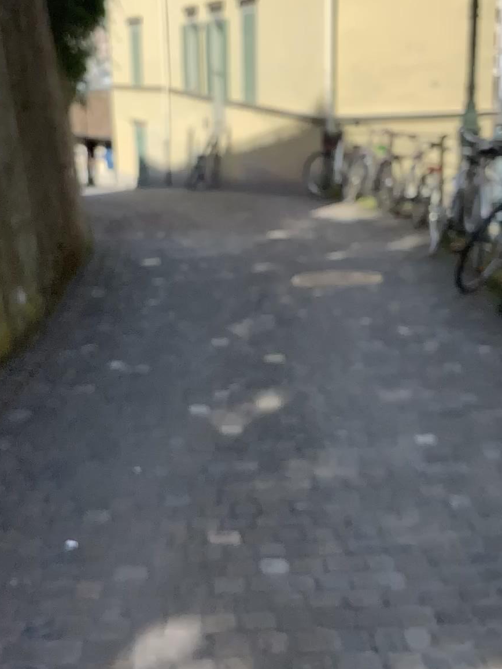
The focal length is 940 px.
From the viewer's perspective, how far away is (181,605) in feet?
8.61

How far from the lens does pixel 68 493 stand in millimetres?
3418

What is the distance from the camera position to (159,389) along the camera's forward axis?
15.2 feet

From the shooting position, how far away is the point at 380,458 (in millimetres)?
3603

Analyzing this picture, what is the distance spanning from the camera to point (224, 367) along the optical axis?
4954mm

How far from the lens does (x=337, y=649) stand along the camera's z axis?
7.85ft

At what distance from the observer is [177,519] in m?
3.17

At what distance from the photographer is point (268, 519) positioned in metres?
3.14

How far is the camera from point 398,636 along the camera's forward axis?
2.43m
